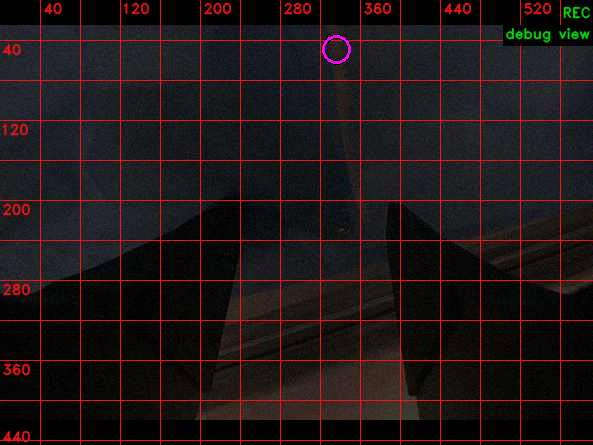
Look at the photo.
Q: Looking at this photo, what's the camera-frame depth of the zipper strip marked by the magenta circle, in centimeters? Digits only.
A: 13.8
